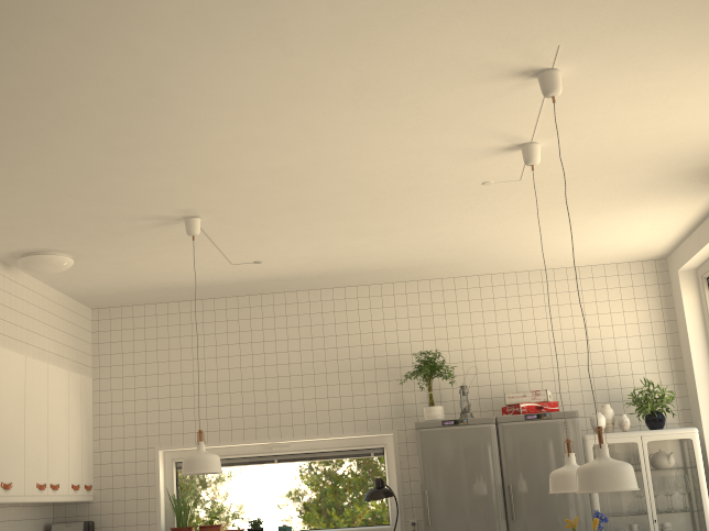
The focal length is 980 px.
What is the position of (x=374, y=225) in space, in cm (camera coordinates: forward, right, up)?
(609, 13, 25)

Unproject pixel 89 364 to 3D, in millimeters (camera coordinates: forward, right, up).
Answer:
(7731, -2119, -793)

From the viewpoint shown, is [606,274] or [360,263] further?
[606,274]

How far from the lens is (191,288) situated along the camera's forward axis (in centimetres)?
742

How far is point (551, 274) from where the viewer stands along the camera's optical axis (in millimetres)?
7670

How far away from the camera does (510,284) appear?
768 centimetres

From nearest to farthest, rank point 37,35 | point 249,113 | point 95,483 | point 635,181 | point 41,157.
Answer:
point 37,35, point 249,113, point 41,157, point 635,181, point 95,483

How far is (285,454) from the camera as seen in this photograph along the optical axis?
768 centimetres

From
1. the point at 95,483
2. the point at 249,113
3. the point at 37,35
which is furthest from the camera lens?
the point at 95,483

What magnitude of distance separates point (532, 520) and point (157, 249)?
315cm

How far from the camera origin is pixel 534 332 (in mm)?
7577

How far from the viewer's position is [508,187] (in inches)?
217

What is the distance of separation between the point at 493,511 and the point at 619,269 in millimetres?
2158

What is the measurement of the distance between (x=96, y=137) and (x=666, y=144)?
2.82 metres

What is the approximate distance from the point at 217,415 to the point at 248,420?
249mm

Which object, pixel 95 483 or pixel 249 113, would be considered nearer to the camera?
pixel 249 113

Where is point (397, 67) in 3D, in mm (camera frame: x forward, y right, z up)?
(3863, 171, 783)

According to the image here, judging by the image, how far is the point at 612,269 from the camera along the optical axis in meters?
7.64

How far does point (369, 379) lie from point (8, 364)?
2.75 m

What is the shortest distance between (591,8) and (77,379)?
521 centimetres

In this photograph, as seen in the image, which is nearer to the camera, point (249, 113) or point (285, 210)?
point (249, 113)

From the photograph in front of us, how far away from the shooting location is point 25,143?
14.2ft

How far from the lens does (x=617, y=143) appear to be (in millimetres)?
4945
